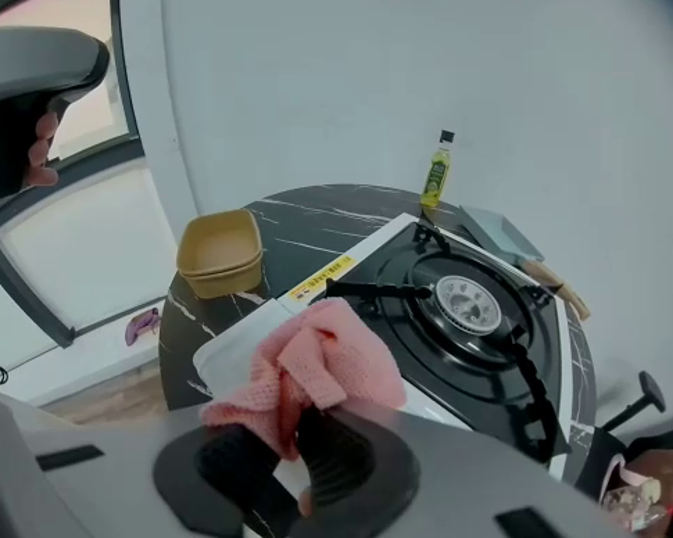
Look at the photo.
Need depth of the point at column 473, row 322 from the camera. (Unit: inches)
Around 6.7 inches.

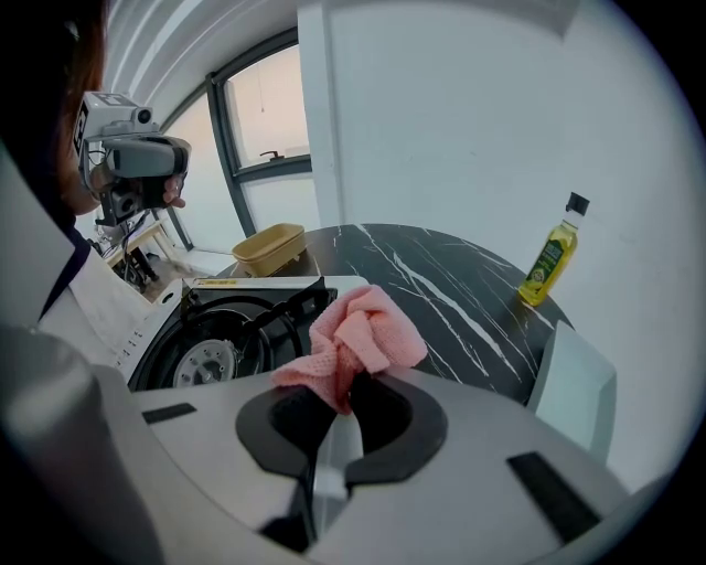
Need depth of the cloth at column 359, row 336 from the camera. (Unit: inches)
Around 3.7 inches.

